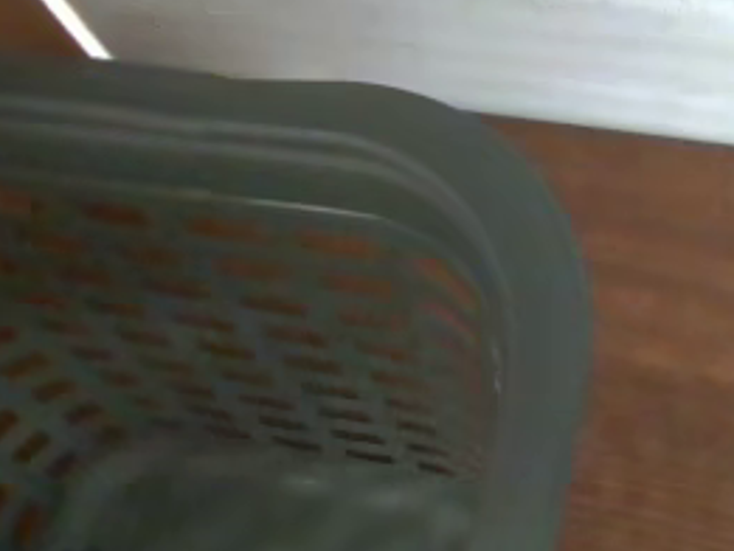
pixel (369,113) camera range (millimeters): 232
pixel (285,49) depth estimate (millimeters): 601
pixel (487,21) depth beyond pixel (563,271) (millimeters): 313
